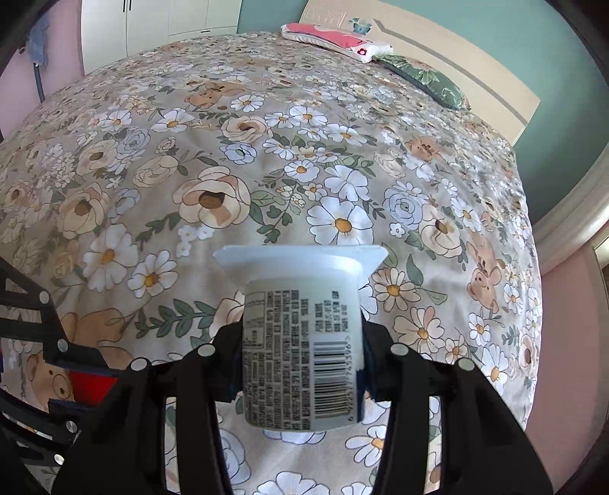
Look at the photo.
1. Which would the camera see as farther away: pixel [241, 230] or pixel [371, 75]?
A) pixel [241, 230]
B) pixel [371, 75]
B
2. Which would the camera see as farther away: pixel [459, 244] or pixel [417, 152]?
A) pixel [459, 244]
B) pixel [417, 152]
B
3. Which would the camera see as farther away: pixel [211, 168] or pixel [294, 128]?
A) pixel [211, 168]
B) pixel [294, 128]
B
4. Estimate depth: pixel [270, 154].
A) 30.4 centimeters
B) 141.3 centimeters
C) 50.7 centimeters
D) 84.7 centimeters
A
